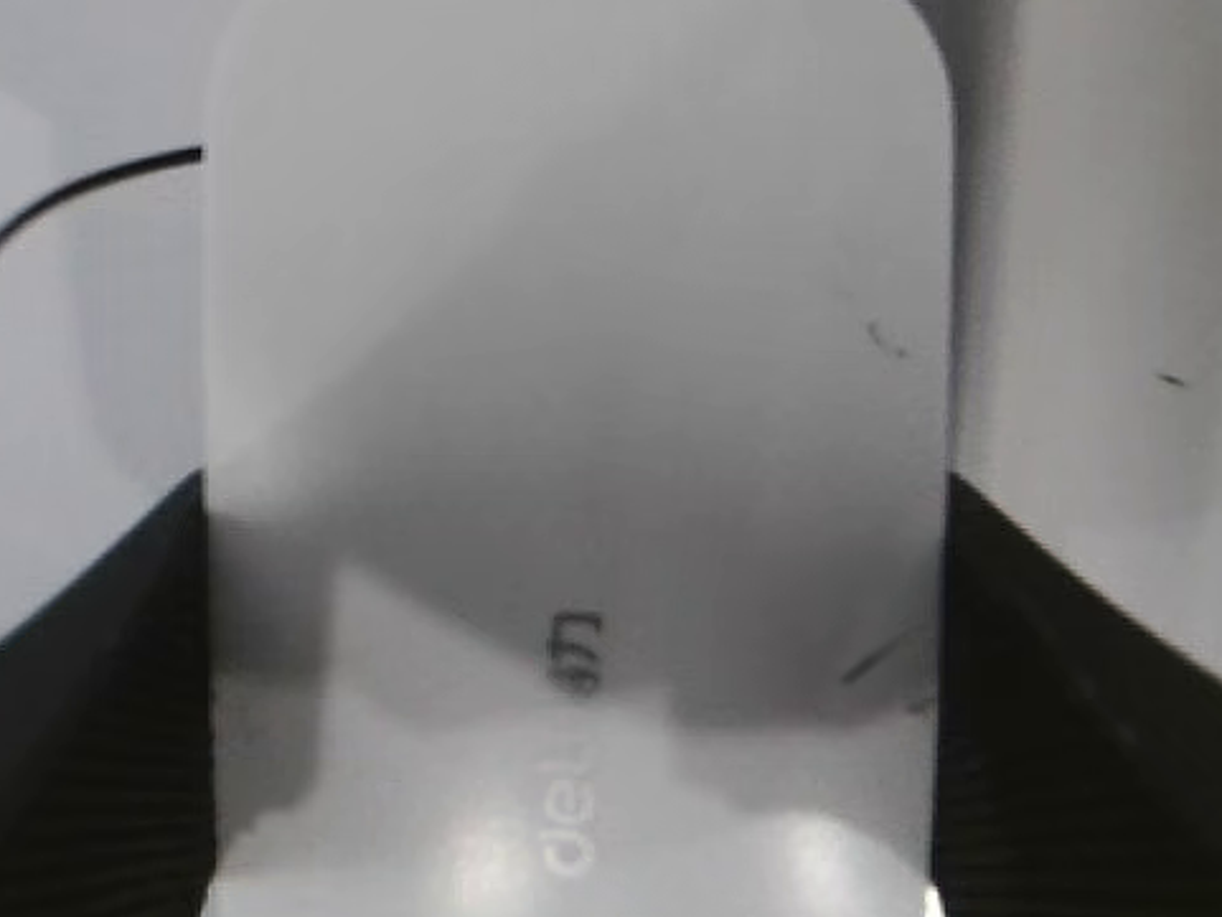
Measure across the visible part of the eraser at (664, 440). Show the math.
Actual size ≈ 6.0 cm
Opposite edges: (207, 437), (947, 442)
Size in the image = √((947 − 207)² + (442 − 437)²) = 740 px
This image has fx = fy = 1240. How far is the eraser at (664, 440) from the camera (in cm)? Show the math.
Distance = focal length × actual size ÷ size in the image = 1240 × 6.0 ÷ 740 = 10.1 cm
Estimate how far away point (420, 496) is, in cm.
10.2
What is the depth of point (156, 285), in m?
0.175
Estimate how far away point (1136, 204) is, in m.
0.181
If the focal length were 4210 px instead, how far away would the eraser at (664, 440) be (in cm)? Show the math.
Distance = focal length × actual size ÷ size in the image = 4210 × 6.0 ÷ 740 = 34.1 cm
